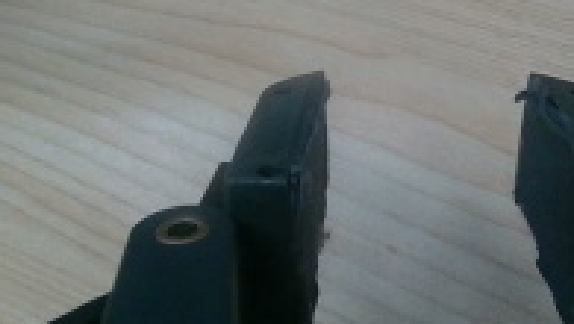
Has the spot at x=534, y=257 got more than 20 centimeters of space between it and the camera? Nope.
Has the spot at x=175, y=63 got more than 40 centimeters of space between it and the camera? Nope.
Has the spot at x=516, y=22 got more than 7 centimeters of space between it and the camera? Yep.
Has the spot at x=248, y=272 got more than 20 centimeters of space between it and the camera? Nope.
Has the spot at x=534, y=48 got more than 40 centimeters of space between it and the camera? Nope.
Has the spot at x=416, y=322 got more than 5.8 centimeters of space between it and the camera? Yep.
